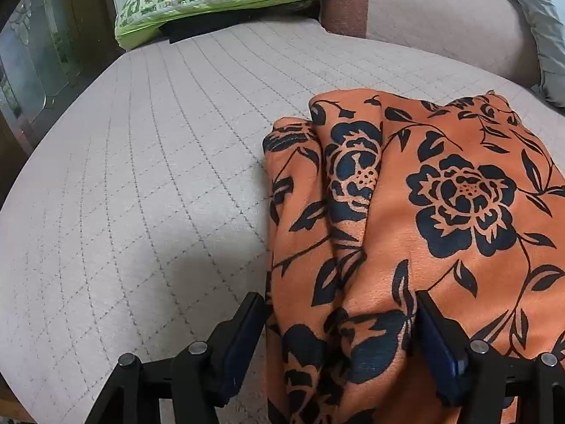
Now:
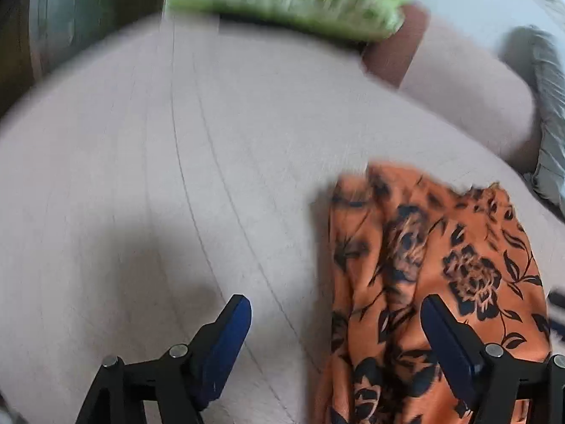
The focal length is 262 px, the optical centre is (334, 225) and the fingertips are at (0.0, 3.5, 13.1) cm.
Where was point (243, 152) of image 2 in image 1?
[188, 138]
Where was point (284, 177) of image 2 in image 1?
[228, 146]
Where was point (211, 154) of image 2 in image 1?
[160, 150]
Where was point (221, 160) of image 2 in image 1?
[167, 152]
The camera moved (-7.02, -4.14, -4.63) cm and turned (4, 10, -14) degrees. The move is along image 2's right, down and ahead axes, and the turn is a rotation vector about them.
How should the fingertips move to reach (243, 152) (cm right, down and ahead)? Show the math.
In image 1: (188, 138)
Lens distortion: too large to triangulate
Depth by eye ≈ 23.3 cm
Right of the camera ≈ -8.7 cm
Down from the camera ≈ -7.0 cm
Offset = (right, down, depth) - fingertips = (-8.7, -7.0, 23.3) - (0.0, 3.5, 13.1) = (-8.7, -10.5, 10.2) cm
Between the fingers? no
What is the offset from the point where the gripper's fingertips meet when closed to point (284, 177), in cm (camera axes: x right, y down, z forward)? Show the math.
In image 1: (228, 146)
Lens distortion: too large to triangulate
Depth by eye ≈ 23.8 cm
Right of the camera ≈ -4.6 cm
Down from the camera ≈ -4.5 cm
Offset = (right, down, depth) - fingertips = (-4.6, -4.5, 23.8) - (0.0, 3.5, 13.1) = (-4.6, -8.0, 10.7) cm
Between the fingers? no
